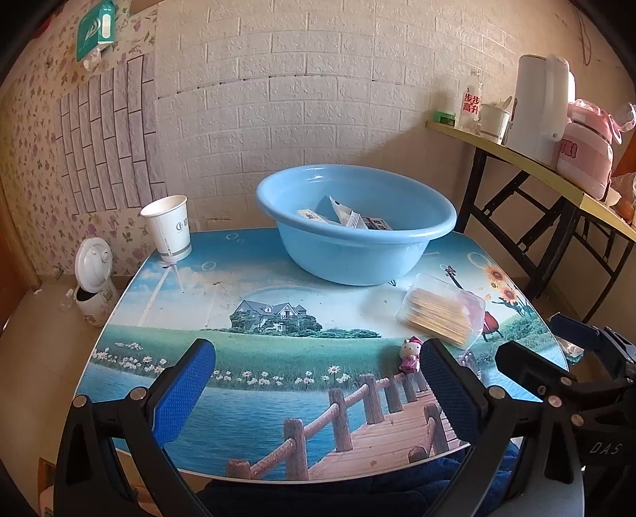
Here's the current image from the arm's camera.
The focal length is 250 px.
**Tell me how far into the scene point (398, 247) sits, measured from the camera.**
22.7 centimeters

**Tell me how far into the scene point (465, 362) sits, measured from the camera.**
20.0 centimeters

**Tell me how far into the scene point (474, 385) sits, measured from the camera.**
6.6 centimeters

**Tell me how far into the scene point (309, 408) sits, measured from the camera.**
17.1 centimeters

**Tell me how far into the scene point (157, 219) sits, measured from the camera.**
26.9 centimeters

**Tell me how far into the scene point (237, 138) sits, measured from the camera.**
64.9 centimeters

